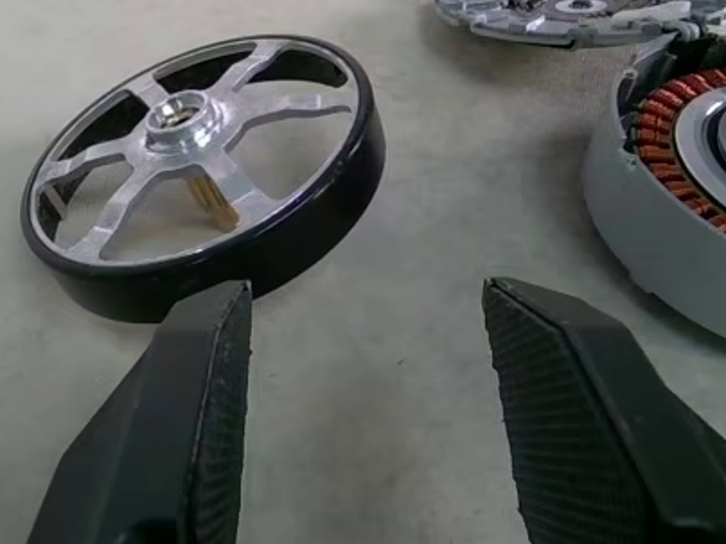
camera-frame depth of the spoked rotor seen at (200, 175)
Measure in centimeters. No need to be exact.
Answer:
about 15 centimeters
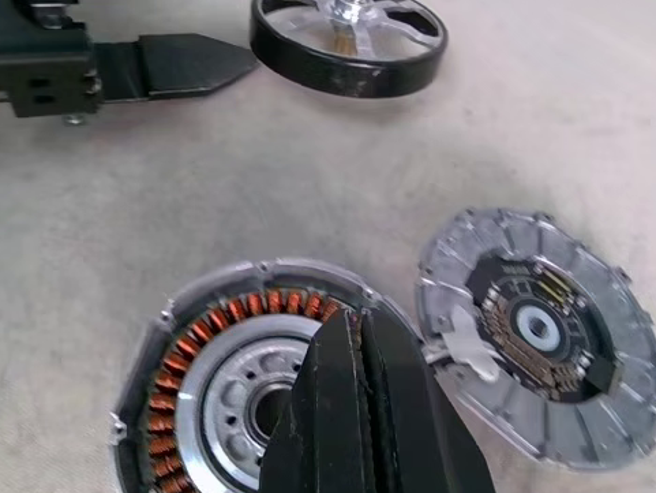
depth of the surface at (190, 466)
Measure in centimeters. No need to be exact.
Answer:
about 13 centimeters
